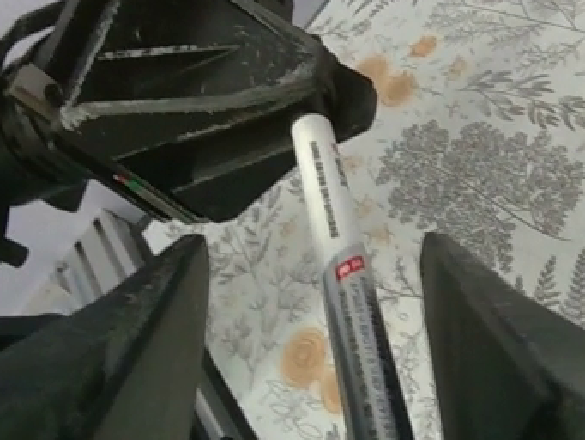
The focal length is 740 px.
### Going by depth from the camera, is the surface at (40, 377) the nearer one relative to the surface at (211, 365)?
Yes

### Say whether the surface at (35, 396) sits closer to the lens than the surface at (160, 234) does.
Yes

### Where along the depth axis is the surface at (199, 47), counting from the camera? No need to be exact.
It's roughly 22 cm from the lens.

### For this image, determine the depth of the surface at (156, 152). No need to be exact.
The camera is 22 cm from the surface at (156, 152).

### If you stretched a string from the surface at (235, 176) straight to the surface at (35, 396), how long would it be? No need to be exact.
About 15 cm, straight-line.

